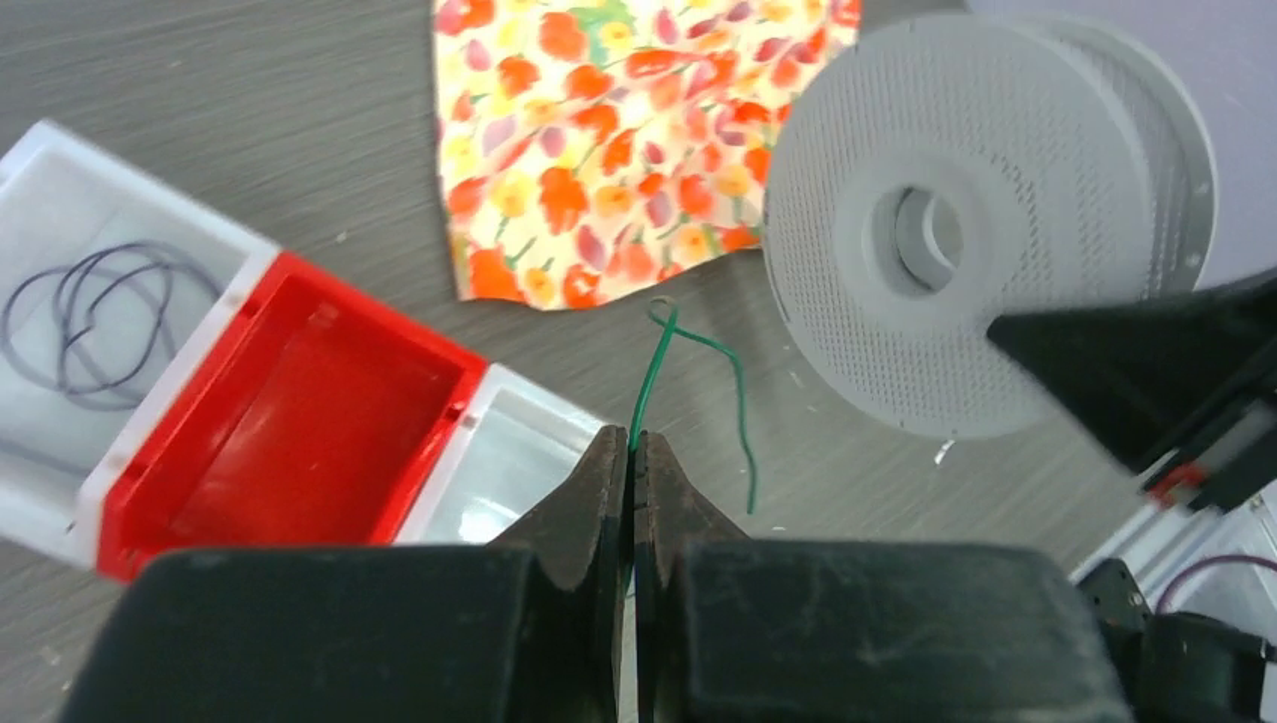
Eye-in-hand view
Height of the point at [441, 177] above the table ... 0.7 inches
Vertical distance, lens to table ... 17.3 inches
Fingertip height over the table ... 11.6 inches
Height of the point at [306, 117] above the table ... 0.0 inches
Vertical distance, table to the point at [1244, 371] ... 12.2 inches
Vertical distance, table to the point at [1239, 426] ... 12.1 inches
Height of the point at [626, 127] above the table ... 1.6 inches
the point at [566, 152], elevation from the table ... 1.6 inches
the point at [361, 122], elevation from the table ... 0.0 inches
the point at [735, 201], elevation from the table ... 1.0 inches
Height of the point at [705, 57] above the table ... 1.9 inches
